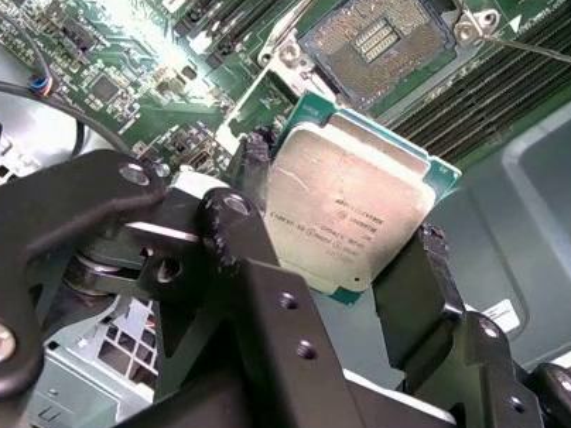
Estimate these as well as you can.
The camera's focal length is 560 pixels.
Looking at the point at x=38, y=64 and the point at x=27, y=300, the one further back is the point at x=38, y=64.
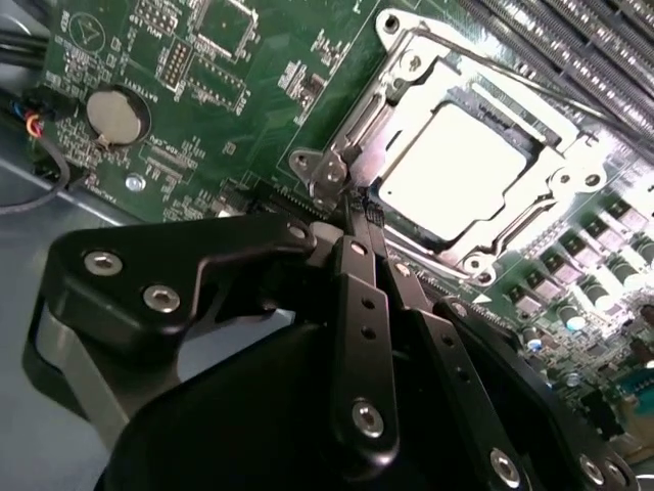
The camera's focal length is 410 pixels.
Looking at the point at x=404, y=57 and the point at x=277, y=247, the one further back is the point at x=404, y=57.
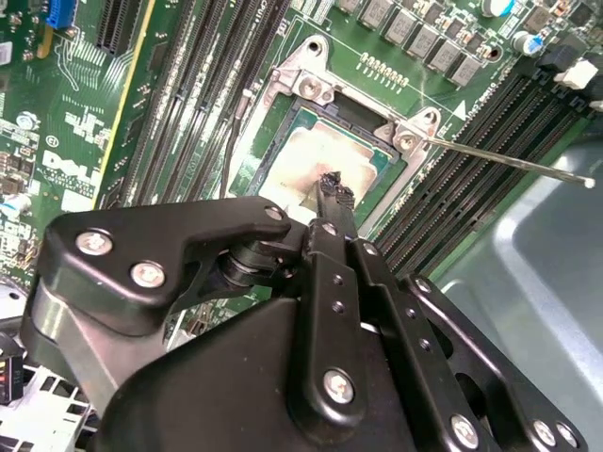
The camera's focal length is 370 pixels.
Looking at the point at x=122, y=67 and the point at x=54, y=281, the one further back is the point at x=122, y=67.
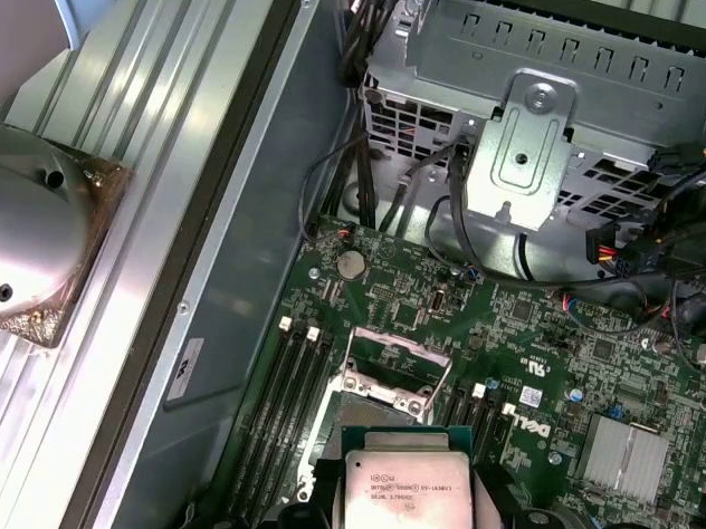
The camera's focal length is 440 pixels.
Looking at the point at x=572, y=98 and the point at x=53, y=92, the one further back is the point at x=53, y=92.
